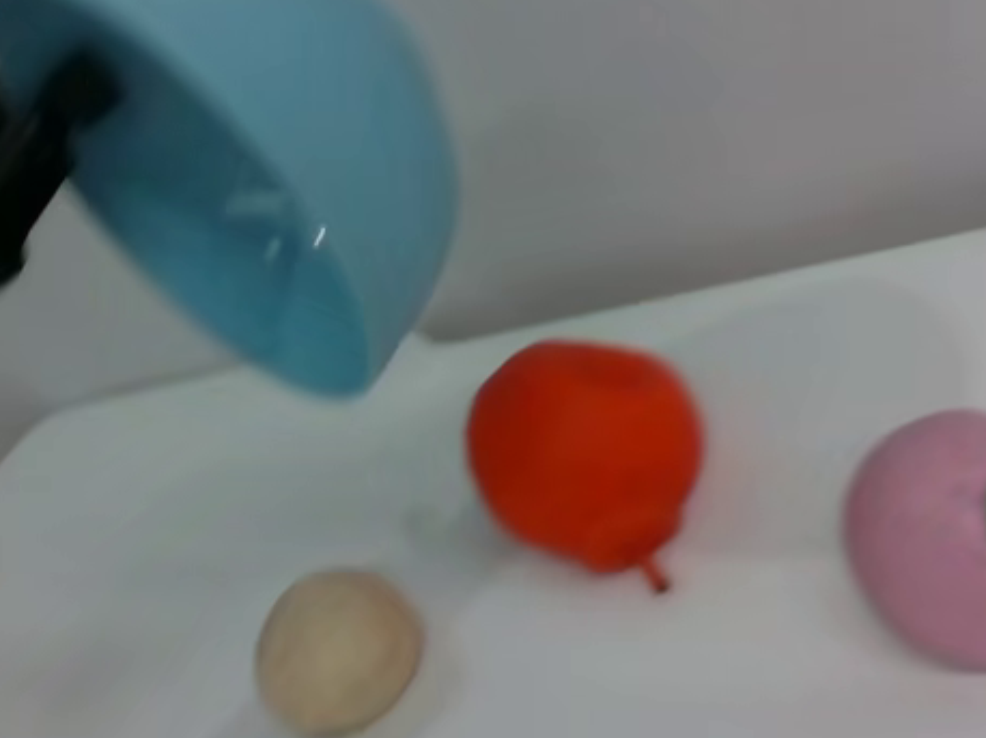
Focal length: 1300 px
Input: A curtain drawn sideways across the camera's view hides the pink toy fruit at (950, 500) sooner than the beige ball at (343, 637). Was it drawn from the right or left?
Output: right
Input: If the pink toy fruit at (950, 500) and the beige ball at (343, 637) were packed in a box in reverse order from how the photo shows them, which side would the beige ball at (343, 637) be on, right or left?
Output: right
